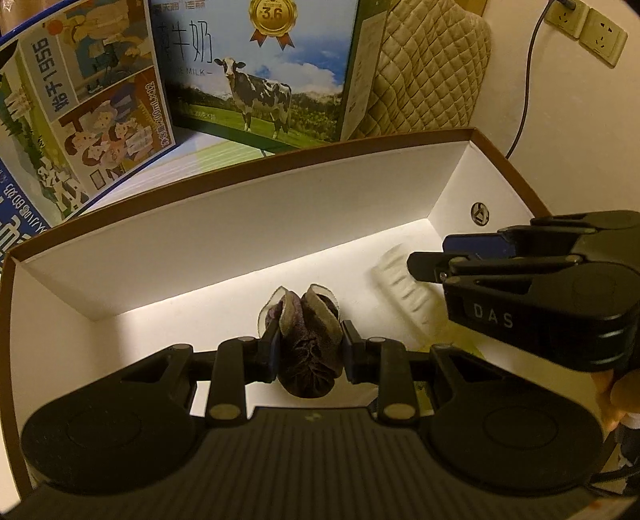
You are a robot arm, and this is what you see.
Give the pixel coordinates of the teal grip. I can't answer that: there isn't a teal grip in the photo.
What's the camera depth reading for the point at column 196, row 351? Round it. I'd say 21 cm.
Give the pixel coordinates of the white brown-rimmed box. column 240, row 224
